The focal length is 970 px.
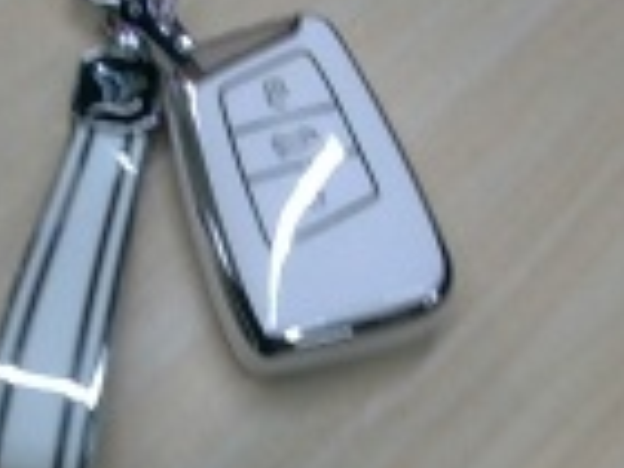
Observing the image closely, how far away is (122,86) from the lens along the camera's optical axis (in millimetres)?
183

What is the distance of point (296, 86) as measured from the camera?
180 mm

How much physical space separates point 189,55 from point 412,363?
0.071m

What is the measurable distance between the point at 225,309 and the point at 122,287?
0.020m

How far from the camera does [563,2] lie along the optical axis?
8.94 inches

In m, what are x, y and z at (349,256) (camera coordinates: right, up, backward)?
(0.006, -0.004, -0.165)

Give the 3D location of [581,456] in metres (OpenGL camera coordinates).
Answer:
(0.047, -0.039, -0.170)

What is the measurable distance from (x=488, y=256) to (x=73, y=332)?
0.082 meters

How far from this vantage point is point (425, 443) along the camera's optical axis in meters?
0.166

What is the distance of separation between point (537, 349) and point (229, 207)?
6.2cm

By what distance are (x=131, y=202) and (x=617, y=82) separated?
11.1 centimetres

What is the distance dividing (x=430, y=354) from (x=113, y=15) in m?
0.090

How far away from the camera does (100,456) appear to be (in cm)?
15.4

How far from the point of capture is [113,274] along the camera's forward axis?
0.512ft

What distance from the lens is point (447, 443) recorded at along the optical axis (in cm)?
16.7

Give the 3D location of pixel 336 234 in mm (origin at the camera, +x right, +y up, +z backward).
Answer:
(4, 0, -167)

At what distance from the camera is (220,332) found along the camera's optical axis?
170 mm

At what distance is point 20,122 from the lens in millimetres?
185
